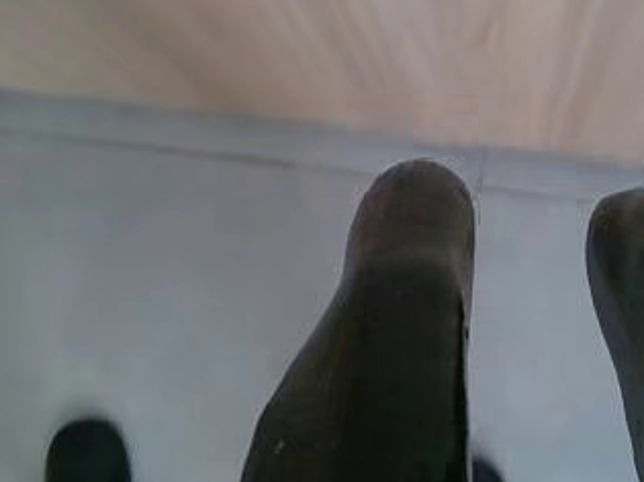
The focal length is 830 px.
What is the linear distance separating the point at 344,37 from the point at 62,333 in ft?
1.302

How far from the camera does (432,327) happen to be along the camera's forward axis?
6.8 cm

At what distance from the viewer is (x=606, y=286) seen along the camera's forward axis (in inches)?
3.71

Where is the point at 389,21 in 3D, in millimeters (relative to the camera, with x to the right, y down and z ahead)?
(35, -114, 423)

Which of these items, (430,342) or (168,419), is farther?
(168,419)

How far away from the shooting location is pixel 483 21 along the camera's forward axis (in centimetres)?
39.8

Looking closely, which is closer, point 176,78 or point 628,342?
point 628,342

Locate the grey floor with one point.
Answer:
(127, 254)

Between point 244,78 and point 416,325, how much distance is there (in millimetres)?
543

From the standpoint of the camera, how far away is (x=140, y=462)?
0.692 m

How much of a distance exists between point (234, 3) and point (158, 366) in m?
0.357

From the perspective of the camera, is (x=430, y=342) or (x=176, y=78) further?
(x=176, y=78)

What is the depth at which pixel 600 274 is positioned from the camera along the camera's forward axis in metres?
0.097

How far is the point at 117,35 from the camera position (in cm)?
54.0

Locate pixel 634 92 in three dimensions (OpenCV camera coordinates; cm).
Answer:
(18.3, -8.6, 46.4)

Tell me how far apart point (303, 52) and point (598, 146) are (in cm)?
24.9

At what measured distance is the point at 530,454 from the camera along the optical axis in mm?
632

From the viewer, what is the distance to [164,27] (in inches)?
19.74
